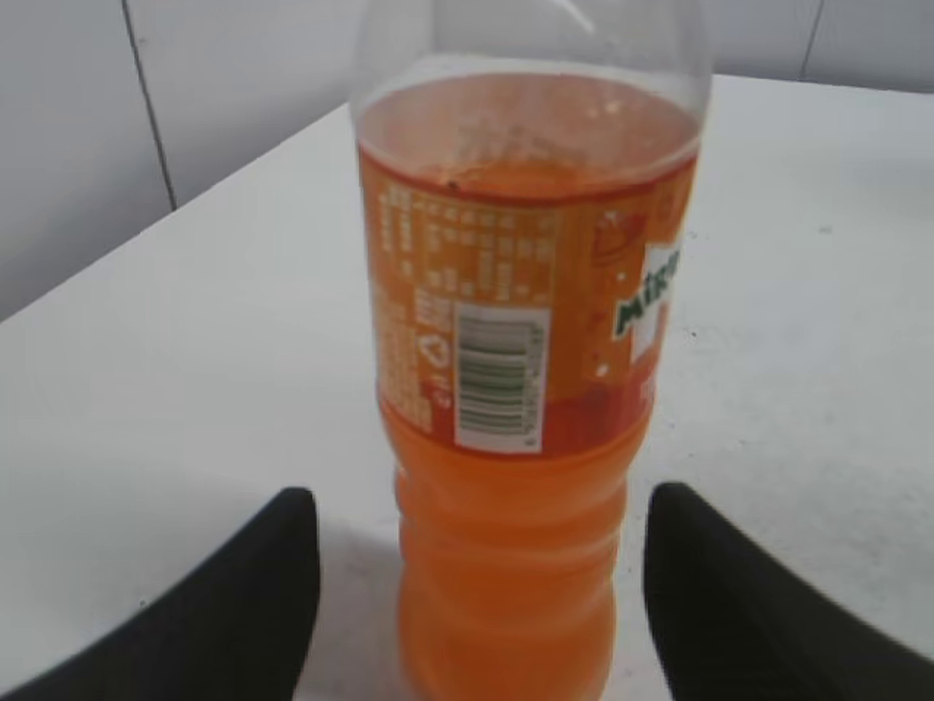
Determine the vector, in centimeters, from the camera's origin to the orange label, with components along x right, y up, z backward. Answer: (0.8, 0.2, -10.9)
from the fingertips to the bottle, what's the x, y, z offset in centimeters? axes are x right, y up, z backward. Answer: (0.0, 2.7, 0.3)
